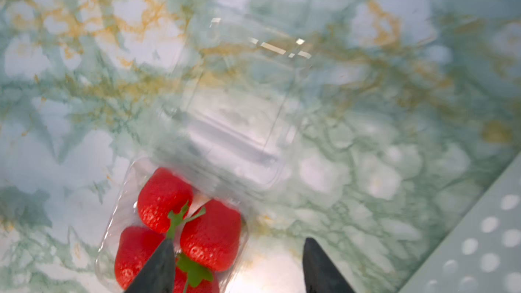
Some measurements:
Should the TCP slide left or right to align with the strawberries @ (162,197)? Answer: Left
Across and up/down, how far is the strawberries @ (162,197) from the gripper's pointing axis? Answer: 4.9 cm left / 4.0 cm down
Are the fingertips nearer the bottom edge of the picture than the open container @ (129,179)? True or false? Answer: True
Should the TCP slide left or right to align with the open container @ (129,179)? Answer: Left
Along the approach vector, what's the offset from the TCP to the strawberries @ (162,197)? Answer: 6.7 cm
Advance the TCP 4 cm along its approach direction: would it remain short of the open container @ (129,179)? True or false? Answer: True
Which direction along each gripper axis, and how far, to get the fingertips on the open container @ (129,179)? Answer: 8.7 cm left / 5.2 cm down / 9.9 cm forward
